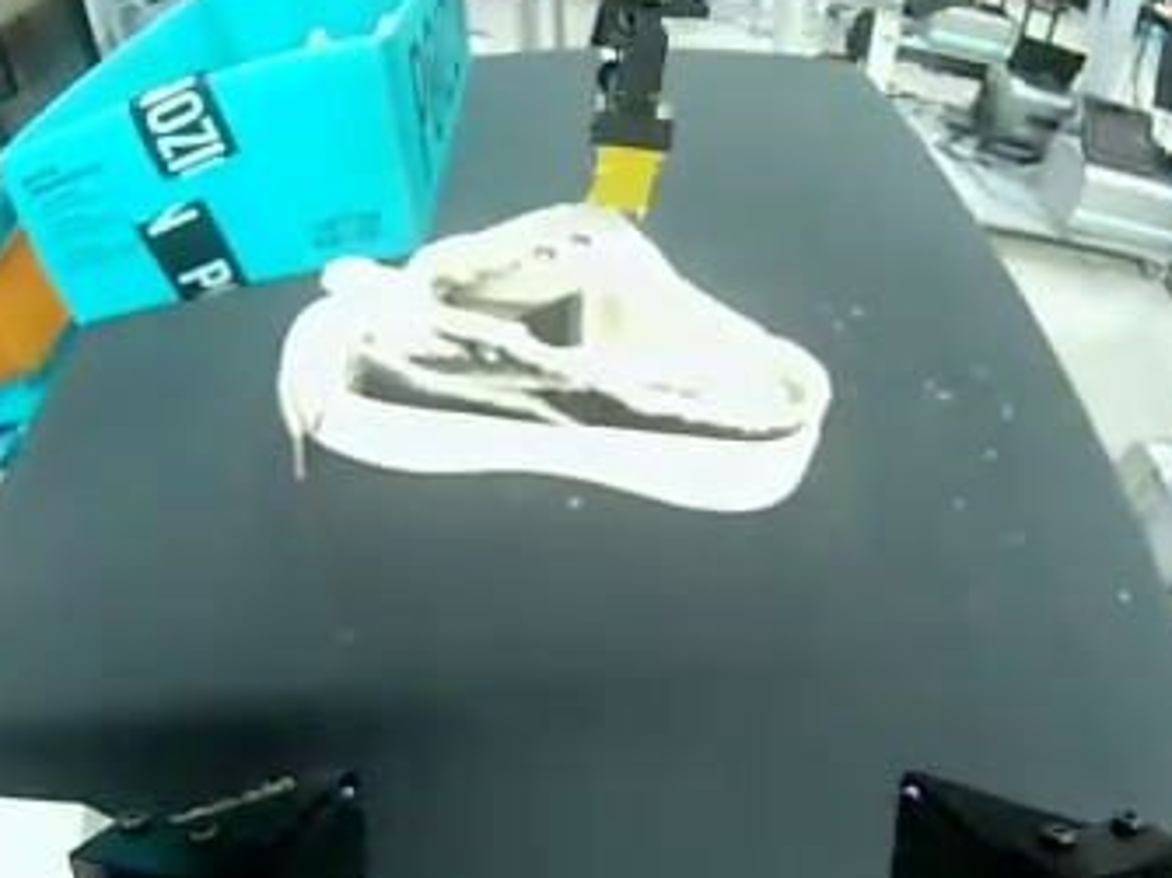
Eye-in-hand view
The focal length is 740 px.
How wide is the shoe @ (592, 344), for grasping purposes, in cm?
It measures about 12 cm.
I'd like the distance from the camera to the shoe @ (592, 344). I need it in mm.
The shoe @ (592, 344) sits about 327 mm away.
